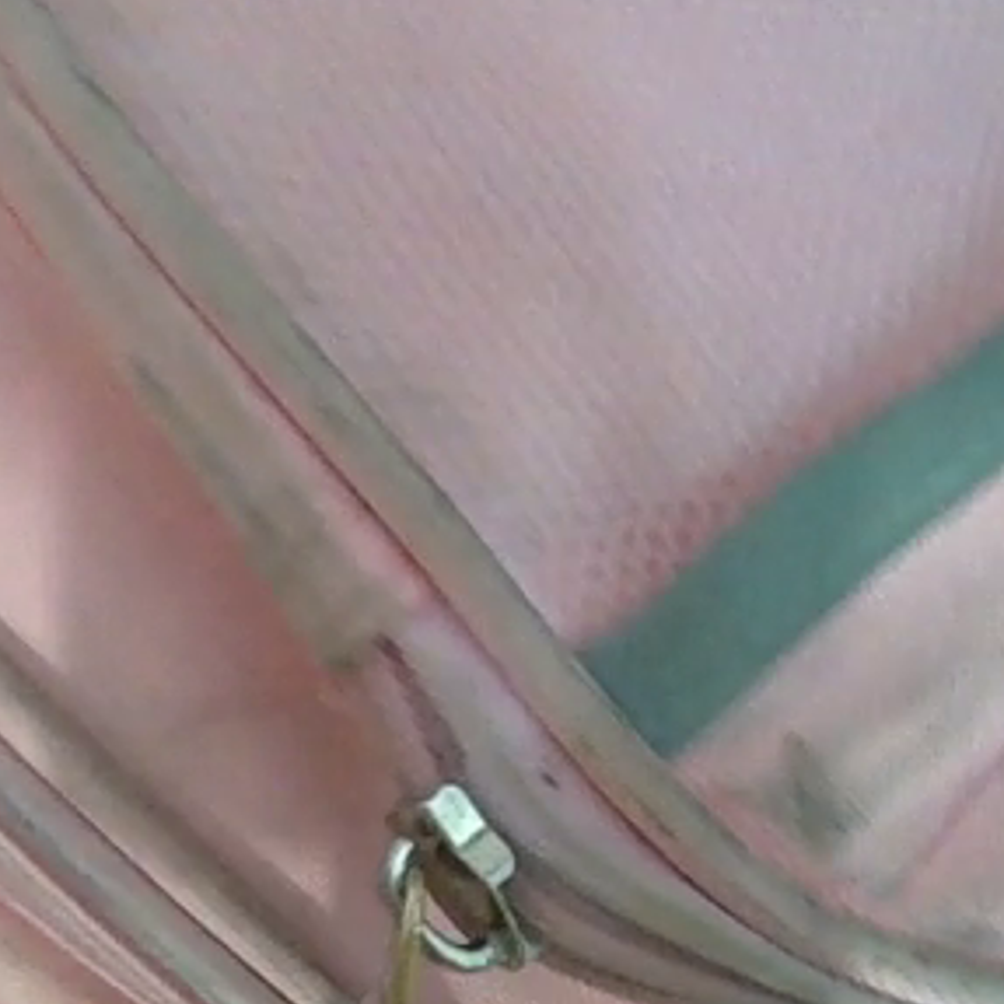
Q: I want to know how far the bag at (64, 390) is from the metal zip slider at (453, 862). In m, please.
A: 0.041 meters
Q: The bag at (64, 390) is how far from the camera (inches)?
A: 3.7 inches
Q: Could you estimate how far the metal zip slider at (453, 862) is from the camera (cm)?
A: 9.2 centimeters
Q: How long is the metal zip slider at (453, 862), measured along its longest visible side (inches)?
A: 0.5 inches
